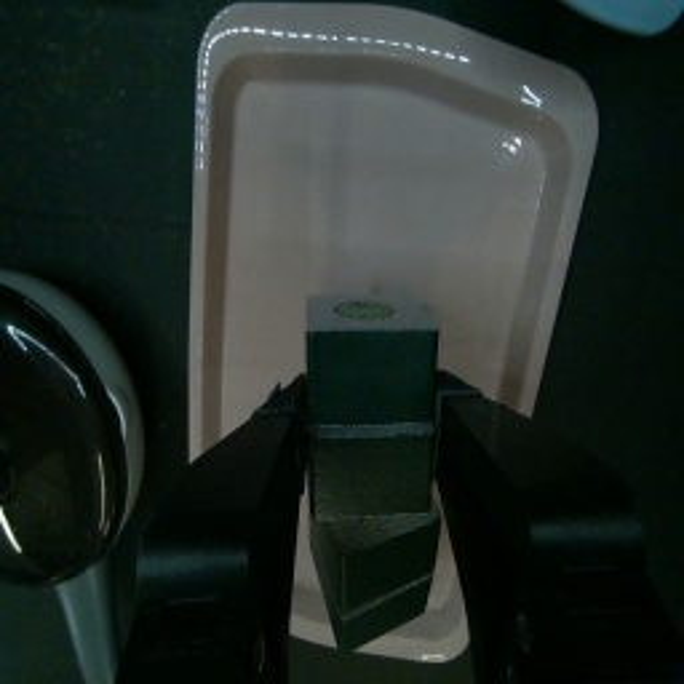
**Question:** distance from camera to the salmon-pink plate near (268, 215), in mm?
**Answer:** 169mm

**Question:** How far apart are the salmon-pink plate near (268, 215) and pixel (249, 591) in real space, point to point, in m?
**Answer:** 0.121m

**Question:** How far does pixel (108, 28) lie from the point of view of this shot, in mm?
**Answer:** 160mm

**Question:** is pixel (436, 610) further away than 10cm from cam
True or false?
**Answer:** True

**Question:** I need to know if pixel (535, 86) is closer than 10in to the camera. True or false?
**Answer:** True

